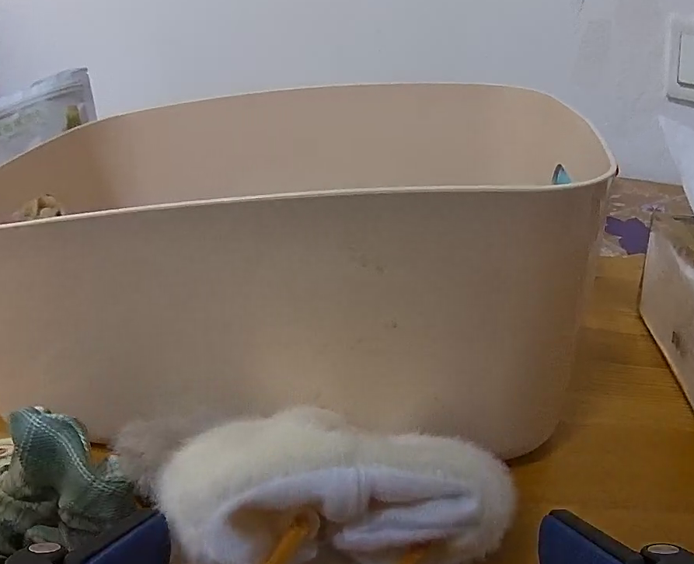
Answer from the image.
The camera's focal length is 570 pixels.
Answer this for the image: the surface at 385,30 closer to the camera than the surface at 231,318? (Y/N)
N.
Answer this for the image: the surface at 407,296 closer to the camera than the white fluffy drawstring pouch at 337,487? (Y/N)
N.
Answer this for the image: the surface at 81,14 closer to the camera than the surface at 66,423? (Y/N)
N.
